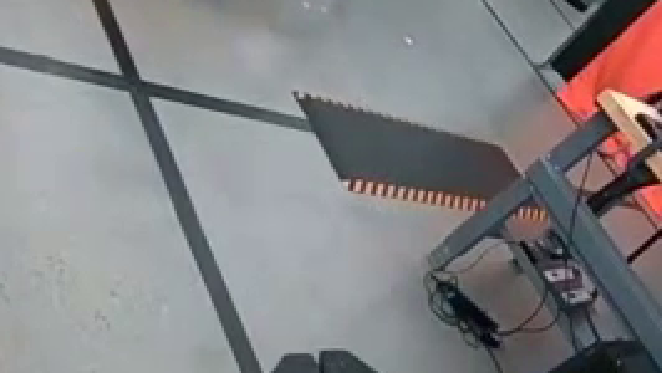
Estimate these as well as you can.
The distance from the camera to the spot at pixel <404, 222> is 2.93 m.
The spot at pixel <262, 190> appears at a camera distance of 2.48 m.
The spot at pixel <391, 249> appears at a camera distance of 2.75 m.
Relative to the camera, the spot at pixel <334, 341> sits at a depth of 2.22 m.
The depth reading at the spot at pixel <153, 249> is 2.00 m.
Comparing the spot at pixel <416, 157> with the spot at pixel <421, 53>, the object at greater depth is the spot at pixel <421, 53>.
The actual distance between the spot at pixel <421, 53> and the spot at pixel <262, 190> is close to 1.95 m.
